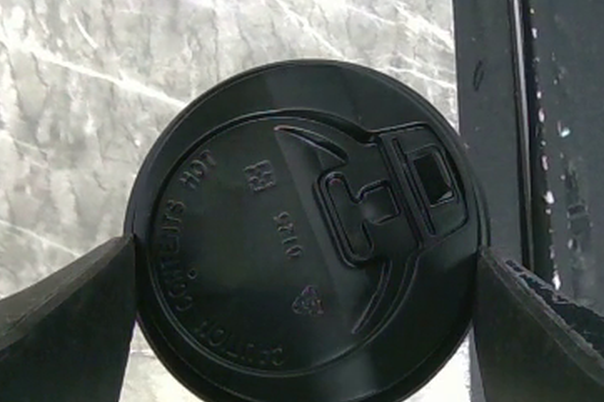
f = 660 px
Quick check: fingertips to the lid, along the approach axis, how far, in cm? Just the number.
0.7
